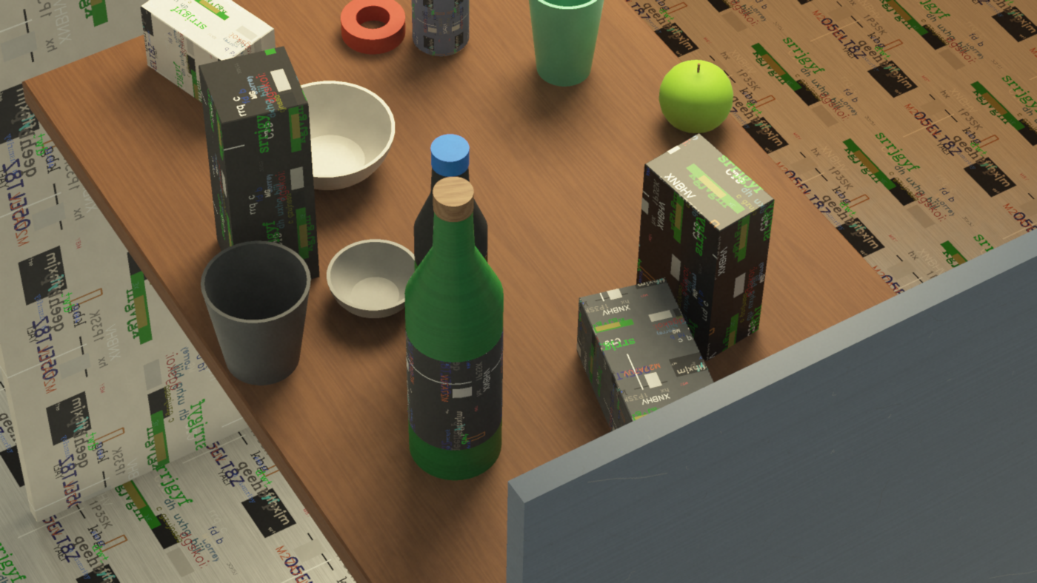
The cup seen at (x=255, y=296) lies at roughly 225 cm from the camera.
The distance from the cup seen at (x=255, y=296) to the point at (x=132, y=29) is 65 cm.
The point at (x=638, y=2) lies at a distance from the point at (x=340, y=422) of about 181 cm.
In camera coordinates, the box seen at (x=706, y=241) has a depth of 216 cm.
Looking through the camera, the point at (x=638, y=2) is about 392 cm away.
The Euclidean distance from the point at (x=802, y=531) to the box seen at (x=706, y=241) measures 33 cm.
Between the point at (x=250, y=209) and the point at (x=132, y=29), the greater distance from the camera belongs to the point at (x=132, y=29).
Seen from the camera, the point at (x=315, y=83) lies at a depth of 241 cm.
